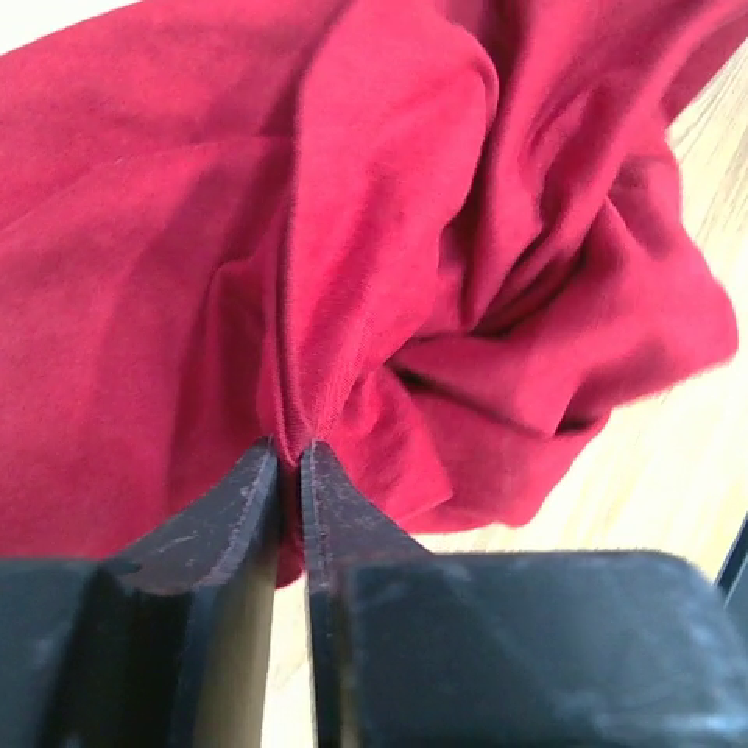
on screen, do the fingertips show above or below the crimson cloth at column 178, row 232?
below
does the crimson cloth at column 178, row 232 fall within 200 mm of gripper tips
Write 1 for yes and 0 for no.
1
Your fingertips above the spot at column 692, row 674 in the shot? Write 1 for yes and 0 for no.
1
